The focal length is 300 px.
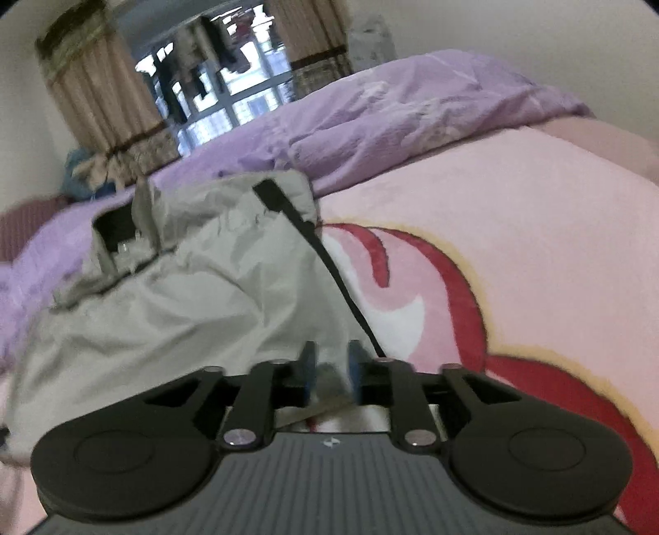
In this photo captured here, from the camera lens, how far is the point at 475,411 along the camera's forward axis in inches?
2.38

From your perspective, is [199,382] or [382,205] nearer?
[199,382]

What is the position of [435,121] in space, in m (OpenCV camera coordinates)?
(0.137, -0.200, 0.347)

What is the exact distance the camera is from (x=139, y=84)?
162.0cm

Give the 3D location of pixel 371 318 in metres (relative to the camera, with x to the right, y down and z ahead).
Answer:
(0.026, 0.028, 0.193)

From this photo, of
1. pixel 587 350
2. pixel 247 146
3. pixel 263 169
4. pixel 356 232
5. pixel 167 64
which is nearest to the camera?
pixel 587 350

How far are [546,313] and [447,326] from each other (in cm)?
6.2

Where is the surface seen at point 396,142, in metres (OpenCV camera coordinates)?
(0.082, -0.165, 0.352)

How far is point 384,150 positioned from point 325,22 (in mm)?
2153

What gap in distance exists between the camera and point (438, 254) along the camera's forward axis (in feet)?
0.714

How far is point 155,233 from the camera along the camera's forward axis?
38.6cm

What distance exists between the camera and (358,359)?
0.104 metres

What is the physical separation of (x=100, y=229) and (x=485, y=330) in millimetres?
521

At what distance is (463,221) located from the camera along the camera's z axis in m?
0.236

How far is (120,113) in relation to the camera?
1622 millimetres

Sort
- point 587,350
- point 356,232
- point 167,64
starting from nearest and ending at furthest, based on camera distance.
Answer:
point 587,350
point 356,232
point 167,64

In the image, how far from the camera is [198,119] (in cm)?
289.5

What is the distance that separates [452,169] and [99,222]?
51.7cm

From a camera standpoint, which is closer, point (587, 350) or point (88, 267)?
point (587, 350)

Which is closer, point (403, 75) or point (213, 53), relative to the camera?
point (403, 75)

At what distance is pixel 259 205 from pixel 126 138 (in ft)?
7.121

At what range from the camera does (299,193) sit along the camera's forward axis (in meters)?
0.345

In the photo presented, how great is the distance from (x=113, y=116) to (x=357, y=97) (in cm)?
216.7
